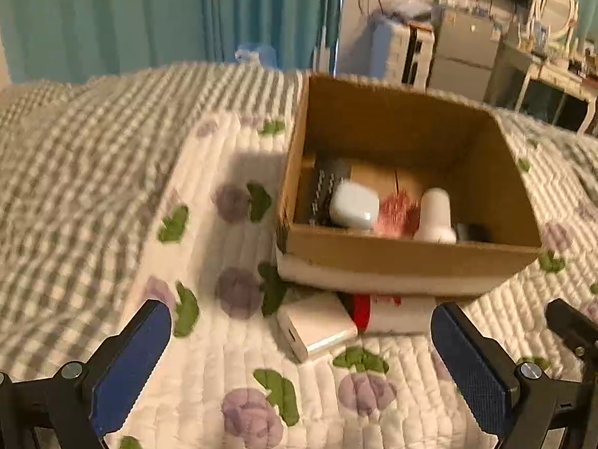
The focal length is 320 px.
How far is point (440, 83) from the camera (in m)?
1.627
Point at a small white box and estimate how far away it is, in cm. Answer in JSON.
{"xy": [316, 324], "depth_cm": 24.6}
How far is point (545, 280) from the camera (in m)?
0.269
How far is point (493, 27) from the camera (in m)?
1.346
